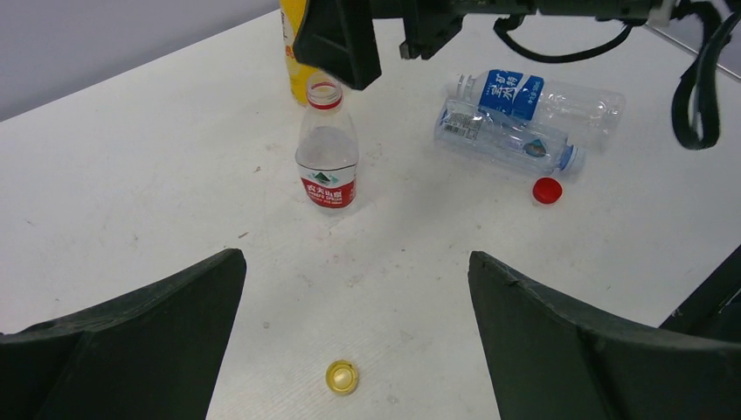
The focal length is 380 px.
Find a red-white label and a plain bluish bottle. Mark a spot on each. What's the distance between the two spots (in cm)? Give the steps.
Red-white label: pixel (328, 184), depth ≈ 39.4 cm
Plain bluish bottle: pixel (579, 109), depth ≈ 53.1 cm
Difference across the image ≈ 36.0 cm
Depth difference = 53.1 - 39.4 = 13.7 cm
Total distance = sqrt(difference across the image^2 + depth difference^2) = sqrt(36.0^2 + 13.7^2) = 38.5 cm
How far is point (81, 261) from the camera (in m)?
0.422
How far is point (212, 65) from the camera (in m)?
0.576
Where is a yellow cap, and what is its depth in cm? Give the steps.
Position in the image: (341, 378)
Opposite edges: (330, 365), (354, 389)
Span in the image = sqrt((354 - 330)^2 + (389 - 365)^2) = 34 px
Real span ≈ 3.2 cm
Depth = focal length * real span / span in the image = 380 * 3.2 / 34 = 35.8 cm
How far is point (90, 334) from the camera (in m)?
0.068
